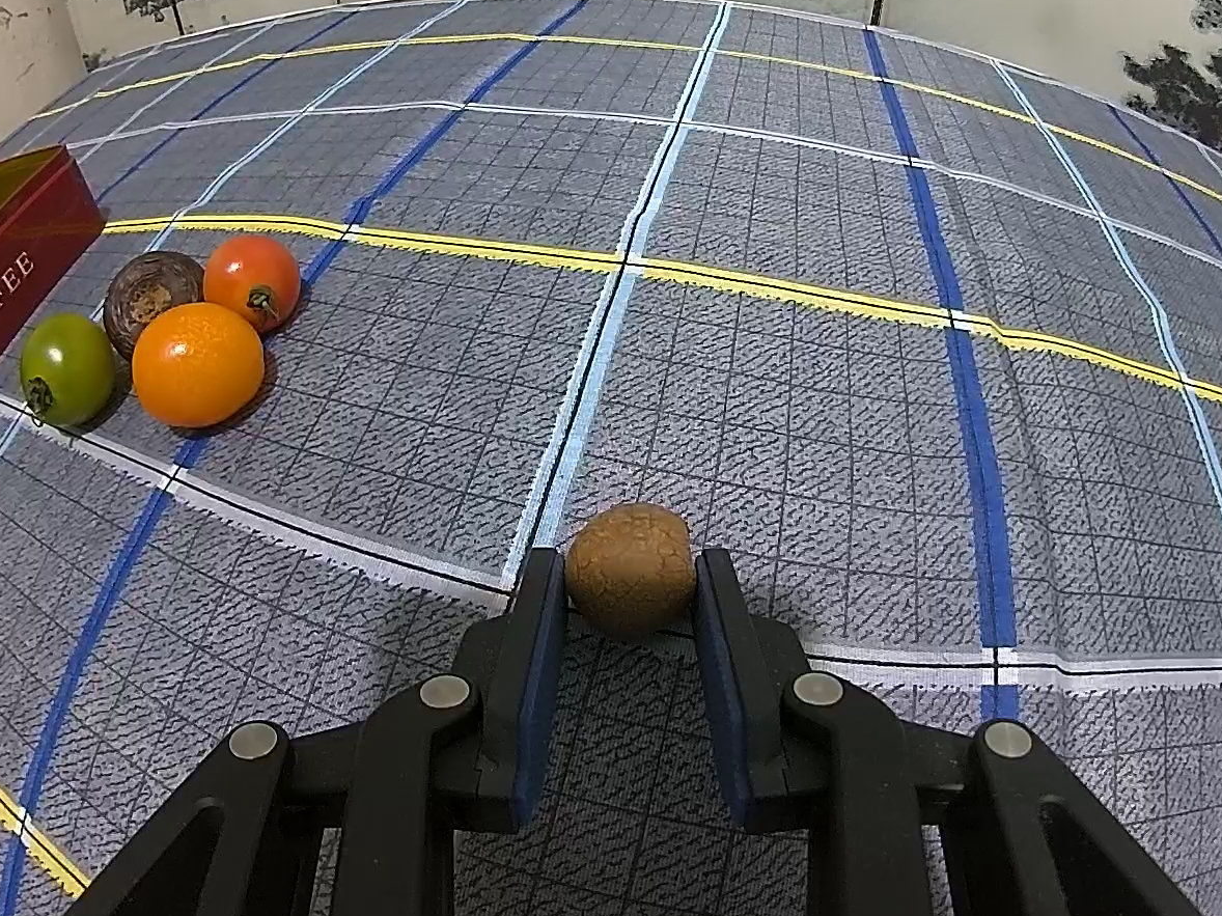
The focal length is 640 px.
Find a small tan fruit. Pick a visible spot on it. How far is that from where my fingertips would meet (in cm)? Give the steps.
Where the fingertips would meet: pixel (630, 583), depth: about 12.9 cm
Small tan fruit: pixel (628, 556), depth: about 10.8 cm
Ahead = object depth - fingertip depth = 10.8 - 12.9 = -2.1 cm
Right of the fingertips: about -0.1 cm
Down from the fingertips: about -1.1 cm
Straight-line distance = sqrt(ahead^2 + right^2 + down^2) = sqrt((-2.1)^2 + (-0.1)^2 + (-1.1)^2) = 2.4 cm
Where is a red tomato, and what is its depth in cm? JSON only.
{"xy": [253, 275], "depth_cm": 16.1}
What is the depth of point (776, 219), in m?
0.212
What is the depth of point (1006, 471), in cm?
14.4
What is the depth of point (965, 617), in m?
0.120
